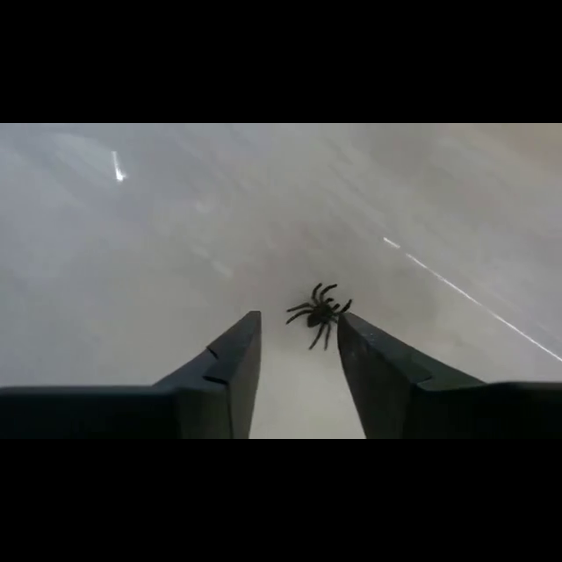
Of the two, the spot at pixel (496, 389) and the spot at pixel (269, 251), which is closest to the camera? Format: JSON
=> {"answer": "spot at pixel (496, 389)"}
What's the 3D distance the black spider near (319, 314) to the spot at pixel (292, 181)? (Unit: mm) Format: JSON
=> {"answer_mm": 69}
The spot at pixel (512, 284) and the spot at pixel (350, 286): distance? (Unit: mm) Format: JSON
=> {"answer_mm": 76}
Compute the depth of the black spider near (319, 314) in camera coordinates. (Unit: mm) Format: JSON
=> {"answer_mm": 151}
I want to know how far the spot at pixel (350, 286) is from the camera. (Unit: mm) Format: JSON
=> {"answer_mm": 147}
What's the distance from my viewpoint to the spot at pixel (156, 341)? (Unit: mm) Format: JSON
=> {"answer_mm": 167}
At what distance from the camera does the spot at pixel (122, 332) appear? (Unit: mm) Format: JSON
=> {"answer_mm": 170}
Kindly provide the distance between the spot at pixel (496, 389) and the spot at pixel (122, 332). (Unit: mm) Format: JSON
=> {"answer_mm": 181}
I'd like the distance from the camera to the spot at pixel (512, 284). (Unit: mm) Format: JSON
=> {"answer_mm": 136}
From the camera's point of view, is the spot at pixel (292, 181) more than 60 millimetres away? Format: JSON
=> {"answer": true}
